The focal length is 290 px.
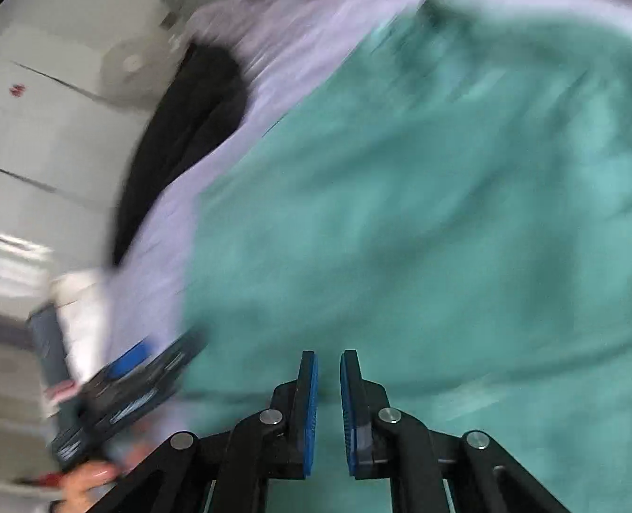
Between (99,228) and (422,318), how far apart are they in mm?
1865

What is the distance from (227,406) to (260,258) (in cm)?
12.0

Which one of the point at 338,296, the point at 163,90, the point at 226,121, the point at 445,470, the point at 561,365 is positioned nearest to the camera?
the point at 445,470

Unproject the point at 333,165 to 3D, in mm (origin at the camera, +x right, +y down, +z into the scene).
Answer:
(13, -72, 221)

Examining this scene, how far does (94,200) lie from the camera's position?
1.372 m

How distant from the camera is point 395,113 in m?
0.200

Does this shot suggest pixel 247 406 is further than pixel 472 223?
Yes

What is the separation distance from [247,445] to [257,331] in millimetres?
141

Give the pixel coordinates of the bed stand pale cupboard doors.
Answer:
(28, 154)

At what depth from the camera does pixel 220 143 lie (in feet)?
1.185

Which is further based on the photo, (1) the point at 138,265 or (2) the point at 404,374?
(1) the point at 138,265

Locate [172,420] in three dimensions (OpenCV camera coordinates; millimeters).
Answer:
(-147, 159, 230)

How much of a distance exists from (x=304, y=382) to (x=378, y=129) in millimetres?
187

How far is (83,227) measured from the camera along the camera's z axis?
4.288ft

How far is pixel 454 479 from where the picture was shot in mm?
55

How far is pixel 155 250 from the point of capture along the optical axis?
1.147 ft

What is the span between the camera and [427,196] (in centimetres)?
16.4

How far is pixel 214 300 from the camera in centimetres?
24.7
